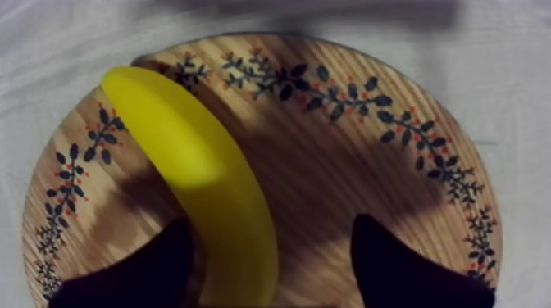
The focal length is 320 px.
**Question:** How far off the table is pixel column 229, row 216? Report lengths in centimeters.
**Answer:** 3.9

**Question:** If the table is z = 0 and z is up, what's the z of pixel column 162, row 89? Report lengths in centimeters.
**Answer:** 3.0

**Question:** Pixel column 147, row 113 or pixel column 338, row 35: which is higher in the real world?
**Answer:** pixel column 147, row 113

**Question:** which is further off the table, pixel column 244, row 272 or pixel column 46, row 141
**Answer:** pixel column 244, row 272

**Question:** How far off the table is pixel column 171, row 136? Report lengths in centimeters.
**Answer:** 3.9

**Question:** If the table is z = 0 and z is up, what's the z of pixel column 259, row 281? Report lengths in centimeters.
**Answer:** 3.3

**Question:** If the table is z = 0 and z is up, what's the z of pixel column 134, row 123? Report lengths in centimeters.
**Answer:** 3.5

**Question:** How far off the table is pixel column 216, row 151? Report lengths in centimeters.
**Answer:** 3.6

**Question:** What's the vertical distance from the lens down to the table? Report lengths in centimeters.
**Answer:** 14.5

